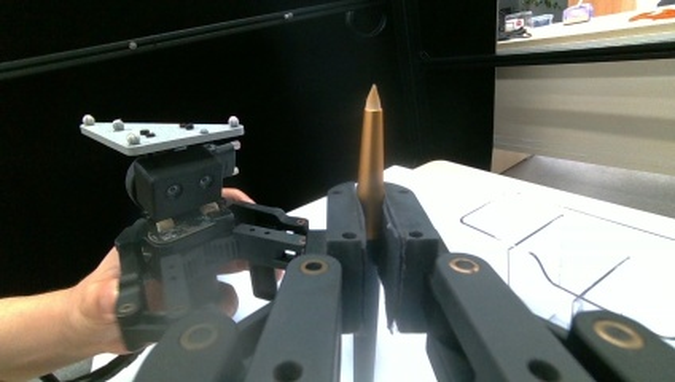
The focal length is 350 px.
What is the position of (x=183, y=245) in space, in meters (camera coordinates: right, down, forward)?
(-0.084, 0.031, 0.189)

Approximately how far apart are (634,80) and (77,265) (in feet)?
6.536

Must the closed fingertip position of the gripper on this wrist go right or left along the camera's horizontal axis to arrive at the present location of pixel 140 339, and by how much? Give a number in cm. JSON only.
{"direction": "left", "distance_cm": 9.0}

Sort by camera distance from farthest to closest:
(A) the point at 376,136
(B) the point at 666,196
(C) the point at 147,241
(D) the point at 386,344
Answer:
(B) the point at 666,196 > (D) the point at 386,344 > (C) the point at 147,241 > (A) the point at 376,136

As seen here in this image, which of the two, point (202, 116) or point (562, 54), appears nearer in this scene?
point (562, 54)

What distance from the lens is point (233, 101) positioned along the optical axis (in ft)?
4.249

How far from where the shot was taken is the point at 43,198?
3.552ft

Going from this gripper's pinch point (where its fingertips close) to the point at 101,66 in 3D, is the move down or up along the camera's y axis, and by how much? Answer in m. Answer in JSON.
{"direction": "up", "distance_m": 0.394}

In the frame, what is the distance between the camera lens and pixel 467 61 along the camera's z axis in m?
1.269

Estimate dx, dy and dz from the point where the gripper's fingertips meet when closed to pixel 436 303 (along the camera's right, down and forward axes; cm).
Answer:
(1.2, 1.7, -3.9)

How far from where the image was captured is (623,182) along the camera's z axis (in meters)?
1.562

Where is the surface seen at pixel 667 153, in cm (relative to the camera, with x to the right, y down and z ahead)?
(111.4, -12.3, 115.7)

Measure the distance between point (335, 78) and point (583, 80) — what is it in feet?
3.140

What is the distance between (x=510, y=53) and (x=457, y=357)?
1.300m

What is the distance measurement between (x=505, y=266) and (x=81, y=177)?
1.266m

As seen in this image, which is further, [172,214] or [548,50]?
[548,50]

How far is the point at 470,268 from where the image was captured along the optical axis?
69 mm

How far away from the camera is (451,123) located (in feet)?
4.820

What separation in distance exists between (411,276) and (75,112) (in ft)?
4.330

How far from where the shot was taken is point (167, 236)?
0.616 feet

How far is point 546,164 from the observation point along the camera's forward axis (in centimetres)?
193.3

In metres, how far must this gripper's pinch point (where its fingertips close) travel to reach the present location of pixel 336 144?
1.466

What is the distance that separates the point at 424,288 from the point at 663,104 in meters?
1.508

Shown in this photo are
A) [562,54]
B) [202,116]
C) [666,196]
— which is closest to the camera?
[562,54]

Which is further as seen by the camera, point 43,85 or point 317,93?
point 317,93

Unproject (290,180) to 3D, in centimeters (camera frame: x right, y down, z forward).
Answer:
(-19.9, -4.1, 149.4)

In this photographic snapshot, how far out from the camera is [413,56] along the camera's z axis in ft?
4.794
